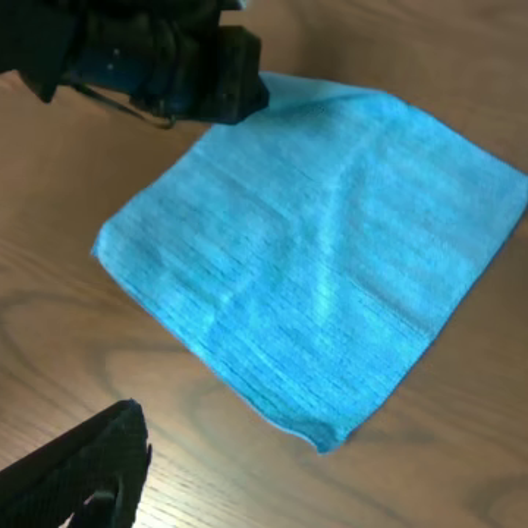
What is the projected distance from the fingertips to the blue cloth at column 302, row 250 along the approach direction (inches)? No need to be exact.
Around 12 in
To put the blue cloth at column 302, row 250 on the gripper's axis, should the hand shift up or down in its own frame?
Down
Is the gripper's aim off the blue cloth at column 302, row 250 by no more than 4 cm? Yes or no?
No
